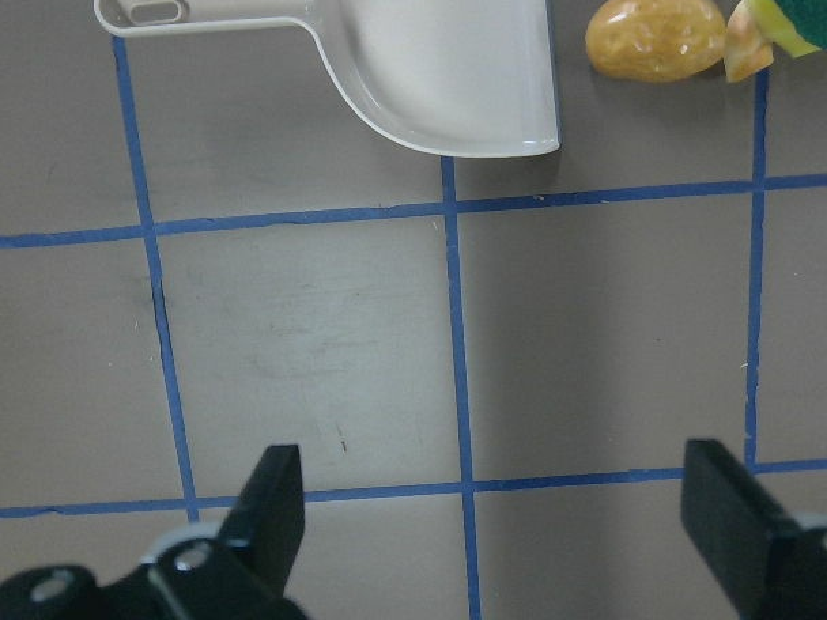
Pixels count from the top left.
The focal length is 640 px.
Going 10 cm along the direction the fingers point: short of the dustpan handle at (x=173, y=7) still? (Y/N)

Y

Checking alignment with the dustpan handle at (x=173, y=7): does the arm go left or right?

left

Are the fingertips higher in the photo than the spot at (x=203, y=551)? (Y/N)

Y

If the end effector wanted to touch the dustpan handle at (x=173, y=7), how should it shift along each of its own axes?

18.9 cm left, 16.4 cm up, 27.4 cm forward

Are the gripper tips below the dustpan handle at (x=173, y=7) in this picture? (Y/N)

Y

